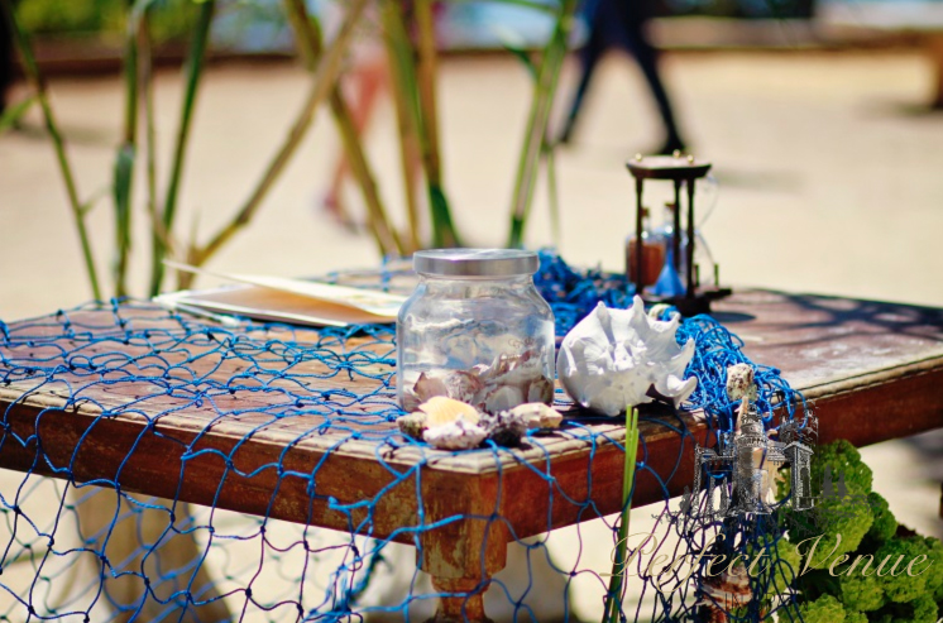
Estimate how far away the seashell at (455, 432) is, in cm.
247.8
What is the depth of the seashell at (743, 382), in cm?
255.8
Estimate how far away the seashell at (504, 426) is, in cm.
248.7
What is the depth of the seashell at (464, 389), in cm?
253.5
